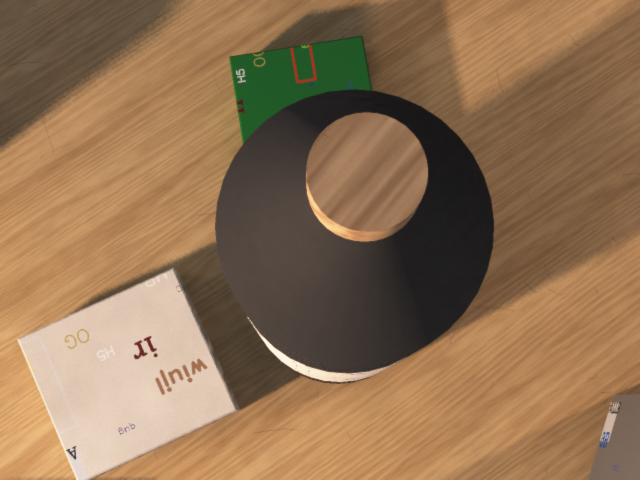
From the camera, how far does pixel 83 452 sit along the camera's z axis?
0.543m

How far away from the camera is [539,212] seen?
1.938 ft

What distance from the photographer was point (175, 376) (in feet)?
1.801

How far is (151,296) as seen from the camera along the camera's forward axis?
55.5 cm

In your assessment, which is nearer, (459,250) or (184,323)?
(459,250)

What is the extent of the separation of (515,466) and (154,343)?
0.633 ft

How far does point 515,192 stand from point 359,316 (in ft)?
0.942

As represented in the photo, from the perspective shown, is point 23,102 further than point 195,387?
Yes

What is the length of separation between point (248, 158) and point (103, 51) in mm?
285

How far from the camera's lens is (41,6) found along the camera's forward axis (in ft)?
1.987

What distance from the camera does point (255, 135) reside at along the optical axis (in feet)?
1.159

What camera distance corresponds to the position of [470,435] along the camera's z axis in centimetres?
57.3

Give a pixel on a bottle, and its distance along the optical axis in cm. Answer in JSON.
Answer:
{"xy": [353, 232], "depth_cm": 27.7}

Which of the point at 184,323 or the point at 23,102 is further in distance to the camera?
the point at 23,102

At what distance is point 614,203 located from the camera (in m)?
0.592

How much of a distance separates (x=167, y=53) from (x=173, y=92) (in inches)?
0.86

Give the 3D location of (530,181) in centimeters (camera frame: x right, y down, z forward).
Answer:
(11.1, -3.1, 59.3)

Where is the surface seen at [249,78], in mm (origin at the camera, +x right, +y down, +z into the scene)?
(-36, -82, 571)
